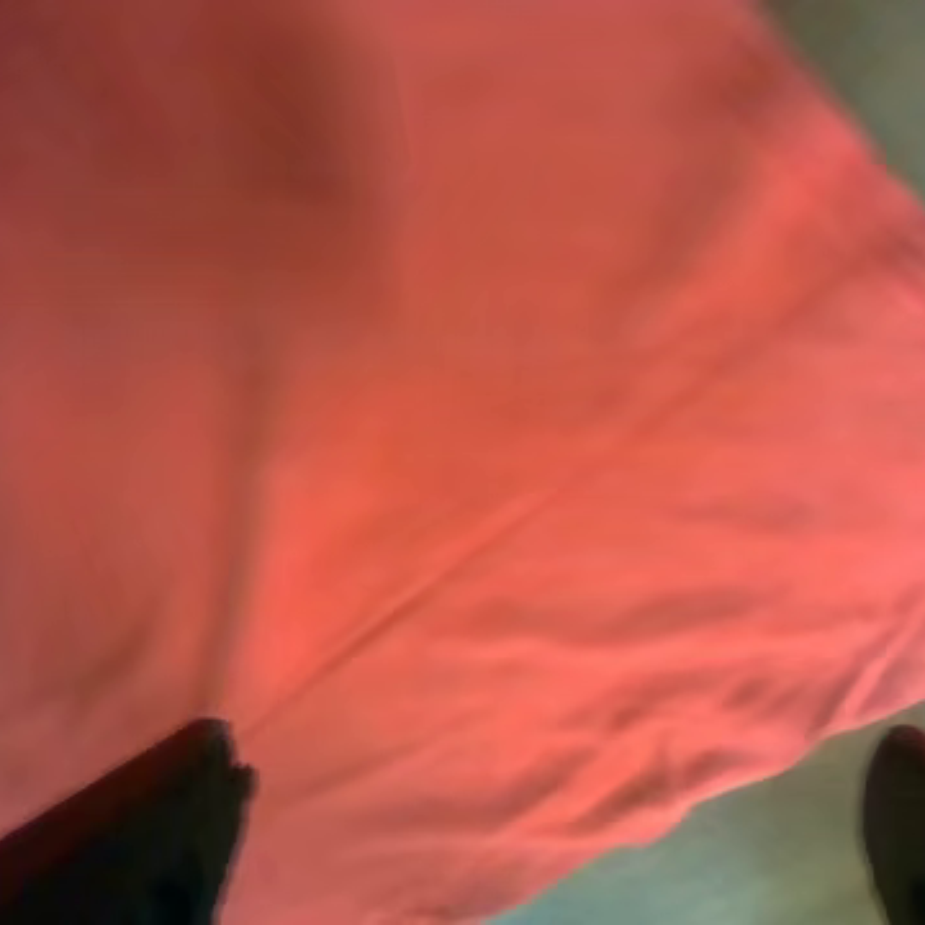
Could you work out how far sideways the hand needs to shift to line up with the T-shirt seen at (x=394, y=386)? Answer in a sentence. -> The left/right gap between the gripper fingers and the T-shirt measures 4.7 centimetres left.
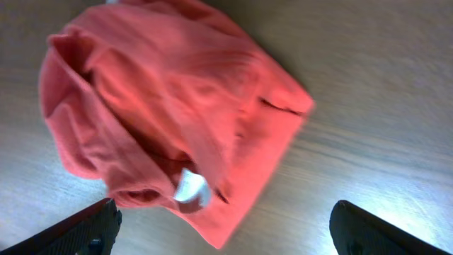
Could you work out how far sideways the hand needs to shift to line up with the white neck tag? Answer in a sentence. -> The left/right gap between the gripper fingers and the white neck tag measures 2.8 centimetres left.
